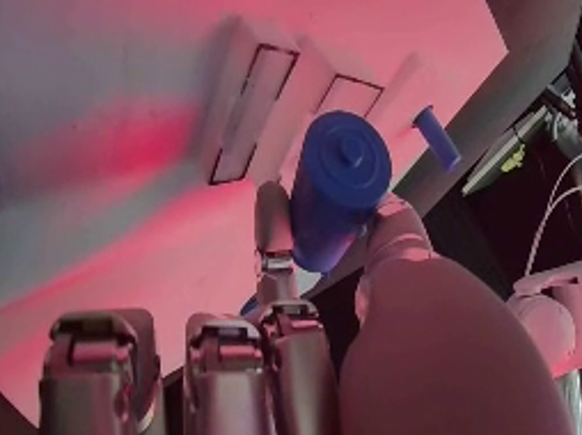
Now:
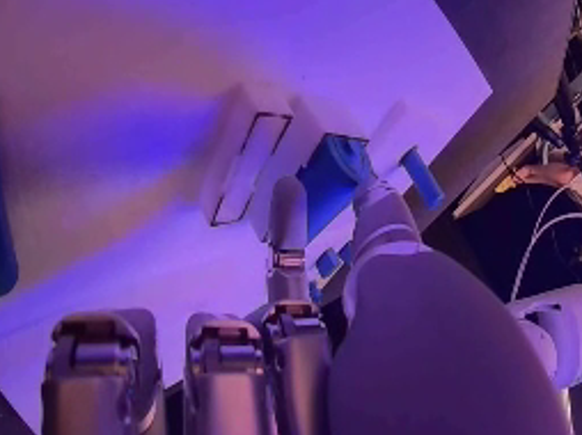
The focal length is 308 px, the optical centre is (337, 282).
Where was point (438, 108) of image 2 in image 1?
[454, 65]
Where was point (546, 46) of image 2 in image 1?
[562, 7]
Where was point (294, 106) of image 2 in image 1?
[301, 44]
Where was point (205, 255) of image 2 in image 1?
[205, 222]
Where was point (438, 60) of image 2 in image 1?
[455, 9]
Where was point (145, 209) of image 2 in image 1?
[135, 167]
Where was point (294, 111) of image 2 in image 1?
[301, 48]
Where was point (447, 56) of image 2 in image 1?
[465, 5]
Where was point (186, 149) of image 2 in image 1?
[179, 95]
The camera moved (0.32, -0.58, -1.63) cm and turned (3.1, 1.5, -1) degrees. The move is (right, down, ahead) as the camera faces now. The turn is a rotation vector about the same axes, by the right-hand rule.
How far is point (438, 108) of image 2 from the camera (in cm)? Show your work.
Same point in image 1: (454, 65)
Lens distortion: too large to triangulate
Depth ≈ 22.9 cm
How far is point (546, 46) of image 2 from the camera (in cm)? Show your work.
Same point in image 1: (562, 7)
Lens distortion: too large to triangulate
Depth ≈ 27.5 cm
